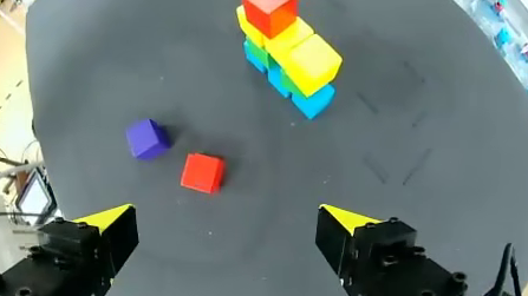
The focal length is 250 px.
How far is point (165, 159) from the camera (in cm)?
25.8
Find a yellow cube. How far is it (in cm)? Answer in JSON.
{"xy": [313, 61], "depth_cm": 16.9}
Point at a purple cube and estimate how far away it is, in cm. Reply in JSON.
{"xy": [148, 138], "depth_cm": 23.6}
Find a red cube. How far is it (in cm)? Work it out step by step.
Pixel: (202, 170)
Endpoints: (198, 190), (207, 156)
Size in pixels = √((207 − 198)² + (190 − 156)²) = 35 px
Actual size ≈ 3.2 cm
Distance = focal length × actual size ÷ size in pixels = 250 × 3.2 ÷ 35 = 22.9 cm
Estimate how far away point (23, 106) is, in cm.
129.6
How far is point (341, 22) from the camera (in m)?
0.277
